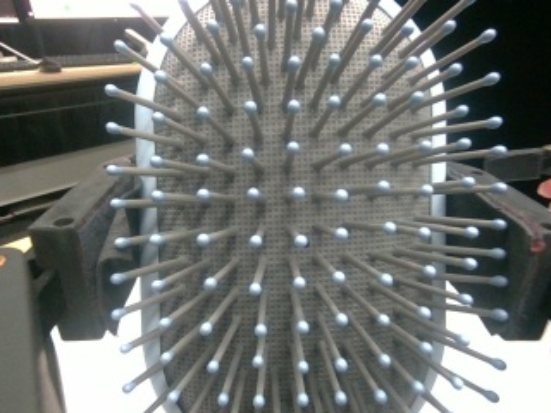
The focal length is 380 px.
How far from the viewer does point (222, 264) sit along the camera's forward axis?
8.8cm

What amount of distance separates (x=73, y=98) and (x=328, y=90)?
6.140 ft

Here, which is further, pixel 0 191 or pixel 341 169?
pixel 0 191

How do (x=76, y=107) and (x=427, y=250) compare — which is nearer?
(x=427, y=250)

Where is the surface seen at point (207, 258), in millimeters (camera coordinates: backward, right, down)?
(-87, -16, 12)

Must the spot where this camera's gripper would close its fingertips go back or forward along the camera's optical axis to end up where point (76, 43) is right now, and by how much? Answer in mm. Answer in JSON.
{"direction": "forward", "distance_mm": 1644}

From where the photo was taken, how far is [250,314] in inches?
3.45

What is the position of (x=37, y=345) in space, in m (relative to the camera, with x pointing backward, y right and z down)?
(-0.052, -0.034, 0.019)

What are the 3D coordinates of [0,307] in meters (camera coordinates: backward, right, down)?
(-0.057, -0.043, 0.016)

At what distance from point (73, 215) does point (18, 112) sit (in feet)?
5.891

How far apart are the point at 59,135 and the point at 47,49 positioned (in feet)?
1.340

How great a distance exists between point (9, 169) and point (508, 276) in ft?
5.725

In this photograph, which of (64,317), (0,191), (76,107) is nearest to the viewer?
(64,317)

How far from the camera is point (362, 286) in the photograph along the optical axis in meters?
0.091

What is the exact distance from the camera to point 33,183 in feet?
4.955

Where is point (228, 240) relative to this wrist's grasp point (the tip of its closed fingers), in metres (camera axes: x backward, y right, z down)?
(0.020, -0.015, 0.012)

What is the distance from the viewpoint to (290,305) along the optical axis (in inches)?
3.48

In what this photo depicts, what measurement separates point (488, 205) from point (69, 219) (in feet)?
0.291

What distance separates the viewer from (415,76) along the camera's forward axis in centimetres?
9.1

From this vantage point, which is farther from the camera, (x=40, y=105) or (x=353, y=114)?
(x=40, y=105)

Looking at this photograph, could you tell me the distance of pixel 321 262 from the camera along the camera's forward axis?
0.084 metres

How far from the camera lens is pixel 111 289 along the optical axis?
8.0 centimetres

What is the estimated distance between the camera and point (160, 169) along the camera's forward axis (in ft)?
0.268

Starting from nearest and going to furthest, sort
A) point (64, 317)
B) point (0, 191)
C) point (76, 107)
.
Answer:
point (64, 317), point (0, 191), point (76, 107)

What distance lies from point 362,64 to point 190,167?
4.8cm

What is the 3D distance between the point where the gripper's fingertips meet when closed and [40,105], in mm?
1812

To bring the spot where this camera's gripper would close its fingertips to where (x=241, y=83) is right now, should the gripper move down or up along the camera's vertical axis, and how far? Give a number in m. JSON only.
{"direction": "up", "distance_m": 0.024}
